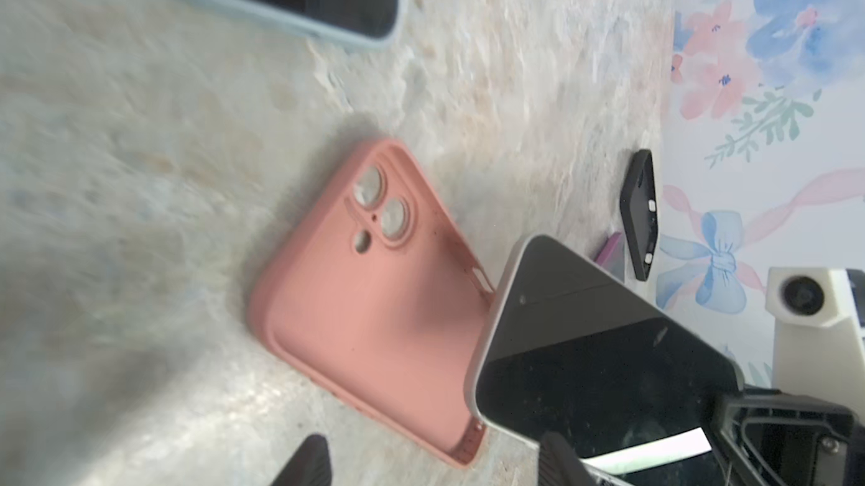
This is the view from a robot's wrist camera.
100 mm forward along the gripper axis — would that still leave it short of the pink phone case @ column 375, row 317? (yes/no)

no

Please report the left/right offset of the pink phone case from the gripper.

20 mm to the left

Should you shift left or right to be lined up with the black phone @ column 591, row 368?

right

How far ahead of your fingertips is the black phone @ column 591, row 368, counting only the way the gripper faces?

61 mm

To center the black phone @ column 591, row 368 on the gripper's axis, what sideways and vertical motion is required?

65 mm to the right; 38 mm down

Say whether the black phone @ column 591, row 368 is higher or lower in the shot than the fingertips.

higher

